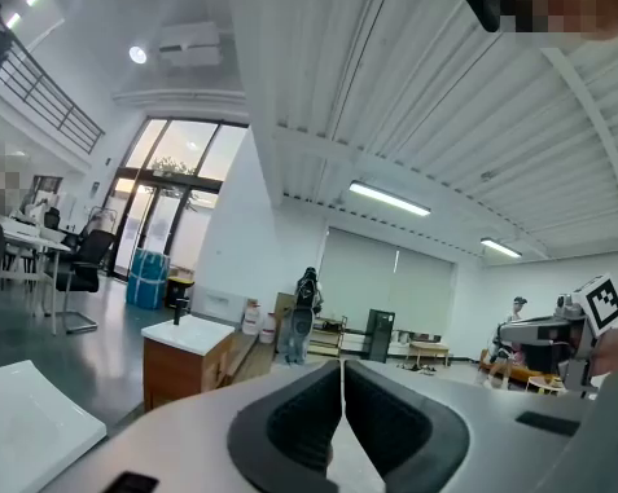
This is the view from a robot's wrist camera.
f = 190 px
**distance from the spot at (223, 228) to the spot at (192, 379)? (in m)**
It comes to 3.308 meters.

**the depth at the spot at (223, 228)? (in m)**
It's 3.825 meters away.

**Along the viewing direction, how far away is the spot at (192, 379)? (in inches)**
Its depth is about 34.1 inches.

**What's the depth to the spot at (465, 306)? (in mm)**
I'd estimate 3885 millimeters.

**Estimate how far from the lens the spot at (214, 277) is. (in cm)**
About 360.9 centimeters from the camera.

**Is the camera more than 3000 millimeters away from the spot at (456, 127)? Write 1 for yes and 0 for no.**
0

